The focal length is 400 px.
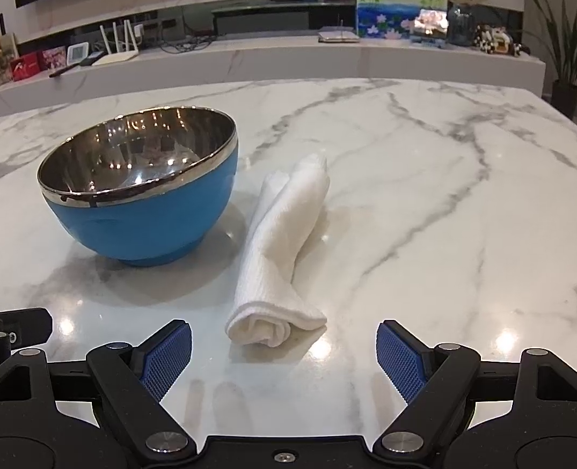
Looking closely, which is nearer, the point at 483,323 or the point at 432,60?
the point at 483,323

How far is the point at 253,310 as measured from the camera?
0.551ft

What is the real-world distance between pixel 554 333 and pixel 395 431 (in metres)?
0.175

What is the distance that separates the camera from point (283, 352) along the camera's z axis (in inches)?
7.38

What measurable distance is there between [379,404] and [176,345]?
0.096m

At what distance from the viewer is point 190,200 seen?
20.3cm

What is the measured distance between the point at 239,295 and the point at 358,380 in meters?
0.066

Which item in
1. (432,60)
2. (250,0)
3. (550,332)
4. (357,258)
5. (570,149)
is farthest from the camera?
(250,0)

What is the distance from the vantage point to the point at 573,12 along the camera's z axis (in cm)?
122.7

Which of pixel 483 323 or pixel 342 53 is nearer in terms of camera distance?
pixel 483 323

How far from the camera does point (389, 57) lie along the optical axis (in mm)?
1347

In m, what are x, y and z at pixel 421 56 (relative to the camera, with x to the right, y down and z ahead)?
(0.492, -0.659, 1.329)

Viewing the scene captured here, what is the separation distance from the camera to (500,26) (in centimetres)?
138.3

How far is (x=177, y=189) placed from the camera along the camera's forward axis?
193mm

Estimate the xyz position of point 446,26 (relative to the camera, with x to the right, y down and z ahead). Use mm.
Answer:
(625, -819, 1349)

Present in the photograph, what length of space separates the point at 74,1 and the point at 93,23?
0.161 metres

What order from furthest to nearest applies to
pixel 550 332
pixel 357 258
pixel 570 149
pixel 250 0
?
pixel 250 0 → pixel 570 149 → pixel 357 258 → pixel 550 332

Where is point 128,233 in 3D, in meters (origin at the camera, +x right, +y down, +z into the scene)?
(-0.083, 0.000, 0.198)

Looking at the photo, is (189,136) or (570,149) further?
(570,149)

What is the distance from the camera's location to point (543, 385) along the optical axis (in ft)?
0.250

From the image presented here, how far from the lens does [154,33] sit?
5.155ft

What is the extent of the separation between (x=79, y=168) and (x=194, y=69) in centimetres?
134.1

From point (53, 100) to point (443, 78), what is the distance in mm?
1634
